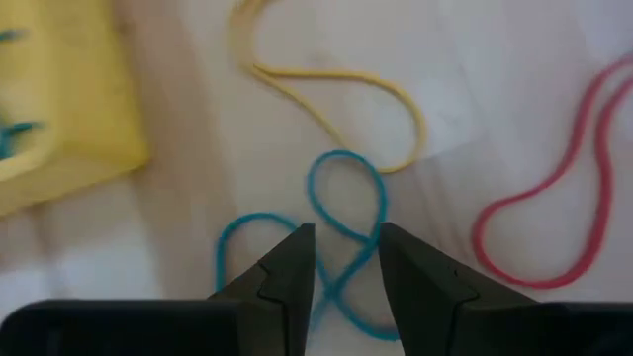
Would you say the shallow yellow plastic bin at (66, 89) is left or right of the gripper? Left
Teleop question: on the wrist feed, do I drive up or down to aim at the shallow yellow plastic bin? Up
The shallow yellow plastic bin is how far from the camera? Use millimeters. Approx. 75 millimeters
